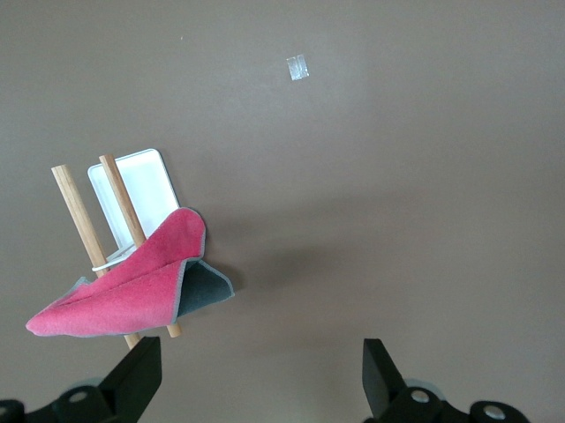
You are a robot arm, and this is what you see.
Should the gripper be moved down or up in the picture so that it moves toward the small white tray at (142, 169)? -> up
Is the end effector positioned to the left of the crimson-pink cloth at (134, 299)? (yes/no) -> no
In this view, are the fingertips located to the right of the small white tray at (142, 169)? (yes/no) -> yes
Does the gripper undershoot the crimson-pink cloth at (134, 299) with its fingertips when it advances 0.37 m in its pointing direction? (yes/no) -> no
